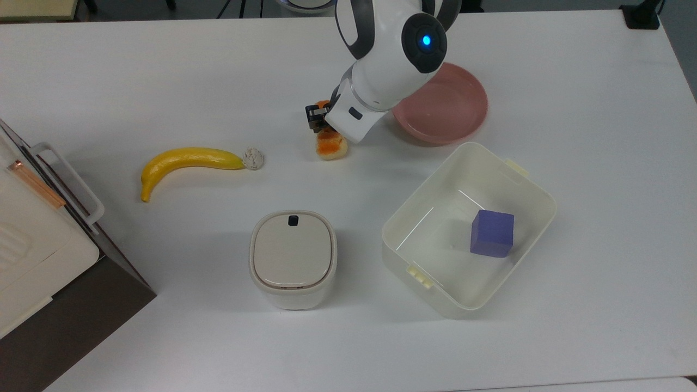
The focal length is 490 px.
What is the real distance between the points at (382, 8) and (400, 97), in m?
0.117
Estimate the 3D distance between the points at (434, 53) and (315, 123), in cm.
29.3
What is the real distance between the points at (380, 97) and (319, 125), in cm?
21.3
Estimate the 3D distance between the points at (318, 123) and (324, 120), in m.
0.018
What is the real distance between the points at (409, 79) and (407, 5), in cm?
9.3
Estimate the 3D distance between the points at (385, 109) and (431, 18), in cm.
15.1
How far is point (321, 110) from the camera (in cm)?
81.0
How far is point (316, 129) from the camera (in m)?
0.901
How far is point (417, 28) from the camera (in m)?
0.592
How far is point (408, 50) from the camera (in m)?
0.589
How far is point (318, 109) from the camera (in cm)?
80.9
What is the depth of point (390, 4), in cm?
61.0
